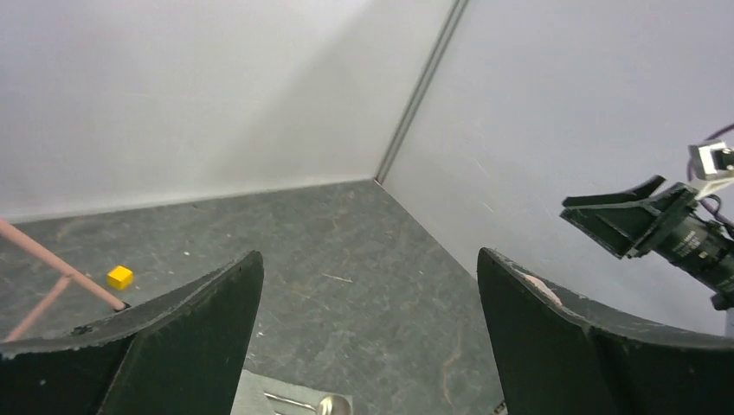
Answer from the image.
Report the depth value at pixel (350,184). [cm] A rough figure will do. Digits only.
115
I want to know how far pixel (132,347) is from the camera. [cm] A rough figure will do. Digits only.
7
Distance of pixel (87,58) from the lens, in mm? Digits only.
587
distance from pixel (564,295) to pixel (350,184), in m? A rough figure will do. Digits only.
1.07
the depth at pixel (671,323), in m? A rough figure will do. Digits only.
0.74
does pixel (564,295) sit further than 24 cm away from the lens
No.
